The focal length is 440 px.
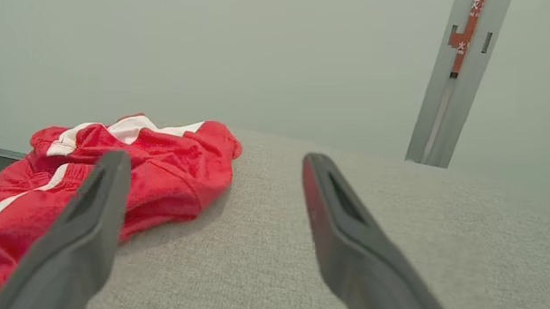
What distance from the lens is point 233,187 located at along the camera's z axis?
42.1 centimetres

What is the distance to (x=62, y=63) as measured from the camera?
887 millimetres

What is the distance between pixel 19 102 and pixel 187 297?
87.1cm

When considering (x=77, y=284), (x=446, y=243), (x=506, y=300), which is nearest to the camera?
(x=77, y=284)

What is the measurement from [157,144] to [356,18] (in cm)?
50.6

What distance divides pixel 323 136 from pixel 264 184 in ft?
1.571

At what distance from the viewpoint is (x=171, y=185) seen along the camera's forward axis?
320 mm

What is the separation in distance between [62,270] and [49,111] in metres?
1.008

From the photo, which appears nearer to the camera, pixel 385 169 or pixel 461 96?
pixel 385 169

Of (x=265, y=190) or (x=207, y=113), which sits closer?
(x=265, y=190)

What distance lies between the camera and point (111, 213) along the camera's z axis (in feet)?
0.282

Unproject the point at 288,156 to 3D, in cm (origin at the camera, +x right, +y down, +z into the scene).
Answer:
(1.5, 0.2, 51.2)

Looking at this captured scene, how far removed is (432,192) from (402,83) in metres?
0.405

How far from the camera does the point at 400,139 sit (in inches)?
34.98

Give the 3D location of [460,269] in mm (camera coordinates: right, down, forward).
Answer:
(142, 89, 364)

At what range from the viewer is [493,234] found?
0.424 meters

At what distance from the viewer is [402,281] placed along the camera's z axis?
0.077m

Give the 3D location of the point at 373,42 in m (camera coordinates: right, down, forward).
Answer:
(0.176, -0.204, 0.818)

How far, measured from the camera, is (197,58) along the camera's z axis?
0.858 m

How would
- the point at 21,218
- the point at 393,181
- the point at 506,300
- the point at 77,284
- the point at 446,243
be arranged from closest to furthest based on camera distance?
the point at 77,284 < the point at 21,218 < the point at 506,300 < the point at 446,243 < the point at 393,181

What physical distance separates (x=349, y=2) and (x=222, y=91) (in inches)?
11.45

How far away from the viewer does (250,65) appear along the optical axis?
0.855 metres
